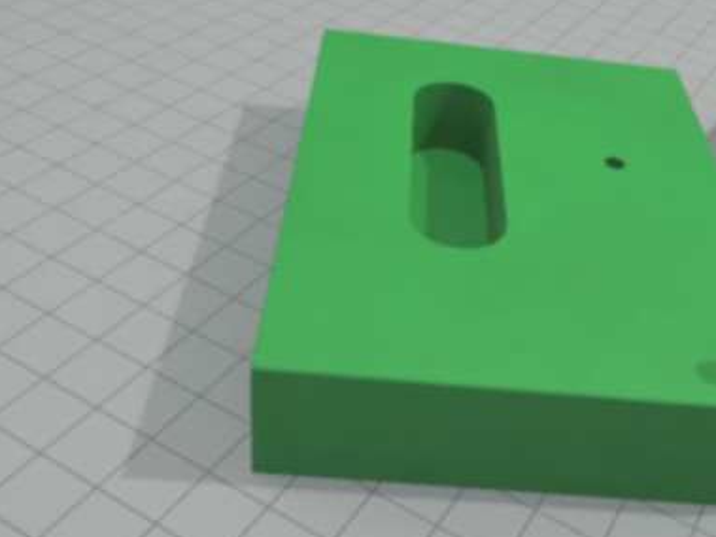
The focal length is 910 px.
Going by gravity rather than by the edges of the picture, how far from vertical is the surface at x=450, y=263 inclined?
90 degrees.
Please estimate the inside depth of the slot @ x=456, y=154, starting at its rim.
1.0 in.
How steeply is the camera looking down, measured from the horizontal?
39 degrees.
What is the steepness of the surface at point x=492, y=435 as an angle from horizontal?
90 degrees.
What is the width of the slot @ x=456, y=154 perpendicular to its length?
1.0 in.
